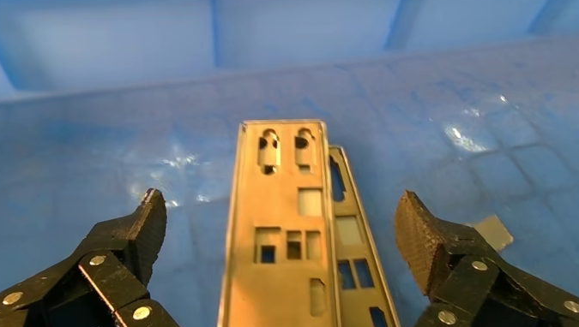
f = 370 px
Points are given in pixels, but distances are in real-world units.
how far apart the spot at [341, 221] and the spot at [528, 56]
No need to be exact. The actual distance between the spot at [341, 221] and the spot at [528, 56] is close to 23 centimetres.
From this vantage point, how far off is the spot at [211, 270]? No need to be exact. The camera depth at the spot at [211, 270] is 17 centimetres.
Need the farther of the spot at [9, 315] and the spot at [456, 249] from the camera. For the spot at [9, 315] versus the spot at [456, 249], the deeper object is the spot at [456, 249].
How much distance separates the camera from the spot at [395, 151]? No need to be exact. The distance between the camera and the spot at [395, 151] comes out to 23 centimetres.
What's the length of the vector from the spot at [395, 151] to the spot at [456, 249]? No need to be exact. The 3D distance between the spot at [395, 151] and the spot at [456, 249] comes to 11 centimetres.
